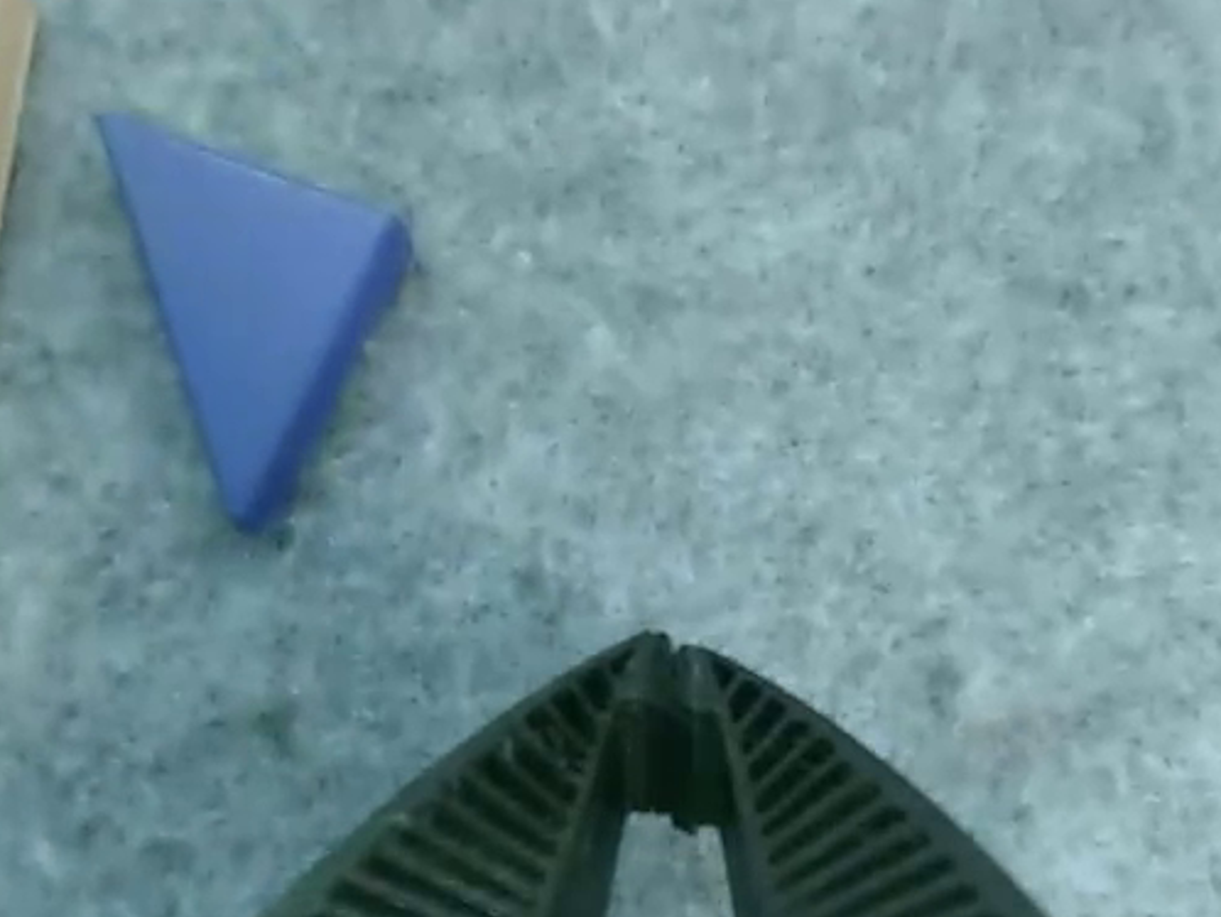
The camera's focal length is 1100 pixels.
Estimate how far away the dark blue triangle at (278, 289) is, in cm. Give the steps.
Physical size: about 3.3 cm
Opposite edges: (165, 327), (409, 246)
Size in the image = sqrt((409 - 165)^2 + (327 - 246)^2) = 257 px
Distance = focal length * physical size / size in the image = 1100 * 3.3 / 257 = 14.1 cm
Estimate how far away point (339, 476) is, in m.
0.151
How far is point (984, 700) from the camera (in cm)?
14.1
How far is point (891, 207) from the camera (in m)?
0.158
